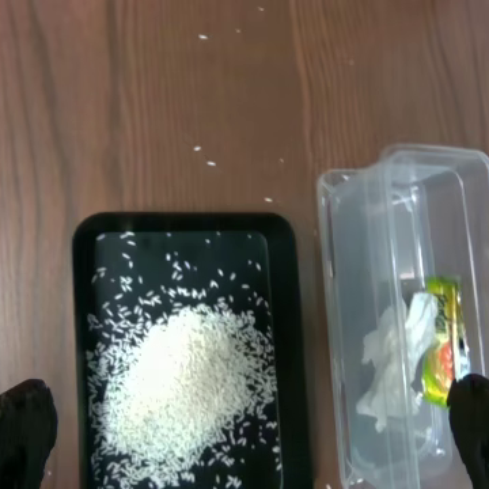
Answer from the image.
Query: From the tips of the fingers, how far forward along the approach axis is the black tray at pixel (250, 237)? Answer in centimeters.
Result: 31.2cm
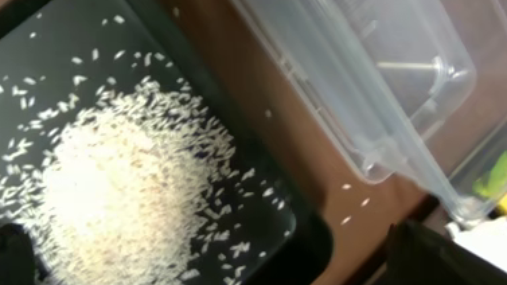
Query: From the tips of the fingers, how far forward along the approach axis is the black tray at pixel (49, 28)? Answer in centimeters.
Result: 19.5cm
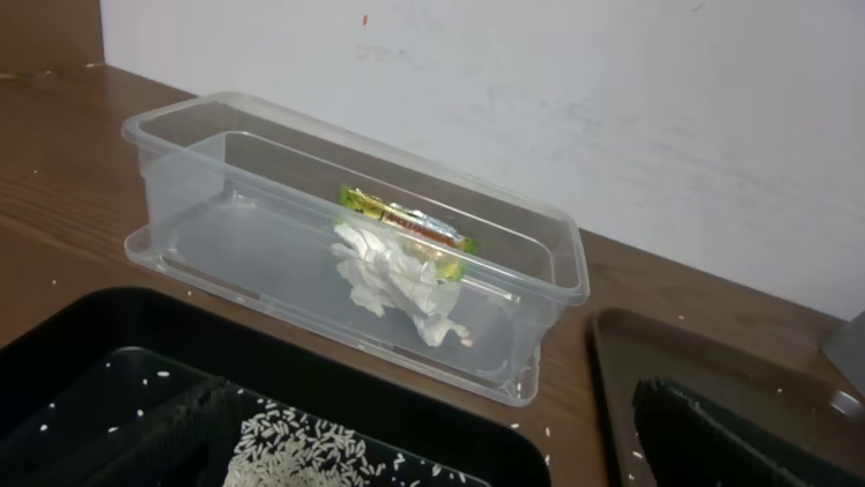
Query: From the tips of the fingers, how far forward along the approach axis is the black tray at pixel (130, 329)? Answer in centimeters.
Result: 13.9cm
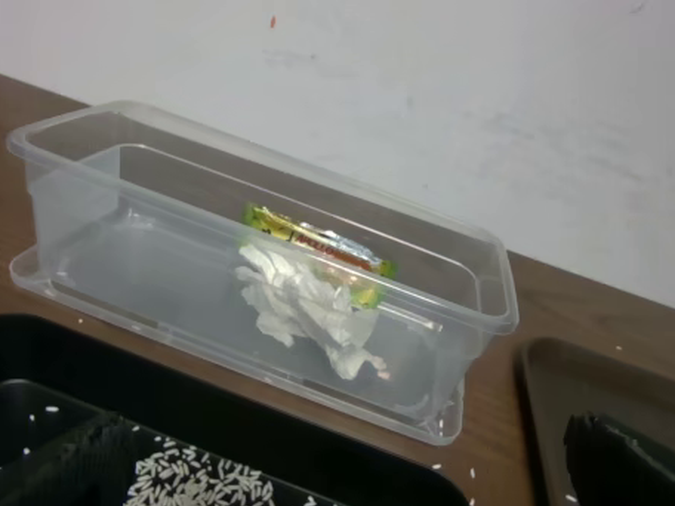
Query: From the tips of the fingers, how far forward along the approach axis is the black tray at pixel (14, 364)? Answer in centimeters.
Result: 13.9cm
